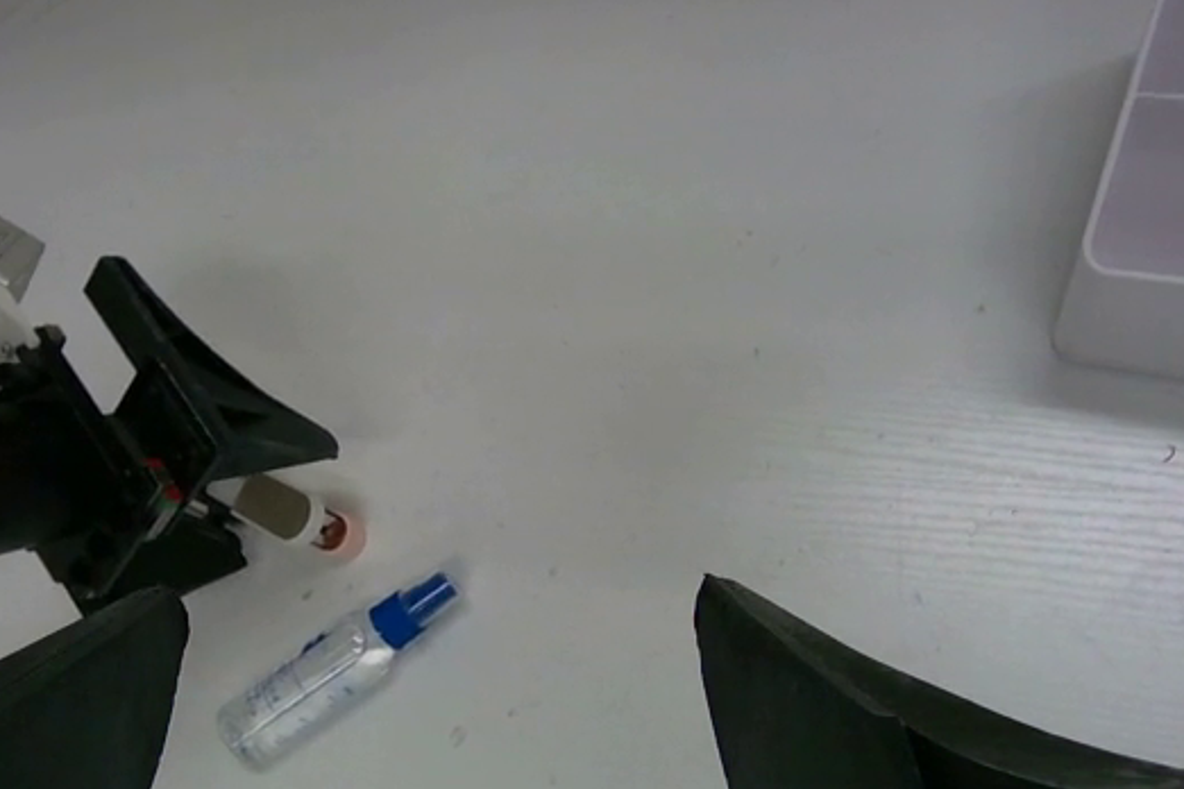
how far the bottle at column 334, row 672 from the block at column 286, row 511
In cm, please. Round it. ~8 cm
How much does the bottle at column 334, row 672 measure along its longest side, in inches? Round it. ~5 in
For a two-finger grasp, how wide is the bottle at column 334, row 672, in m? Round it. ~0.03 m
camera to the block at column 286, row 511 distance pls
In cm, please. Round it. ~42 cm
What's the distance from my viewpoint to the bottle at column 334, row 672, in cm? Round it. ~40 cm
